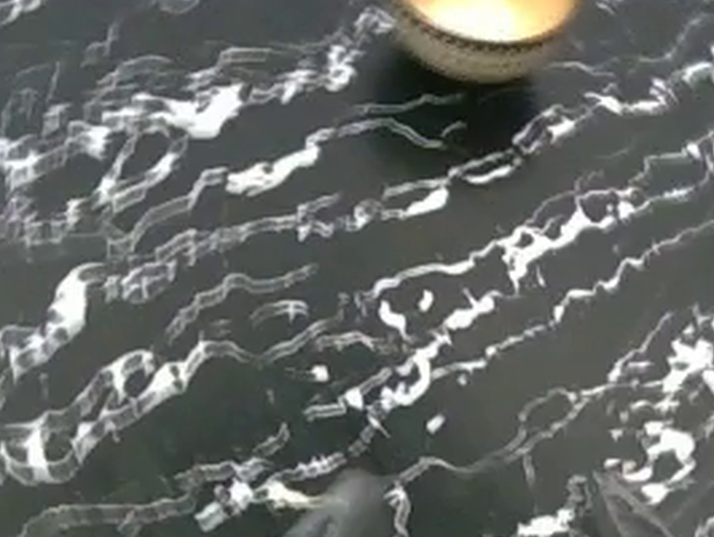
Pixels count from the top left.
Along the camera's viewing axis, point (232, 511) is 0.46 m out.
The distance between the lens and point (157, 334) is 0.51 m.
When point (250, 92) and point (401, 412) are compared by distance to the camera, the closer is point (401, 412).
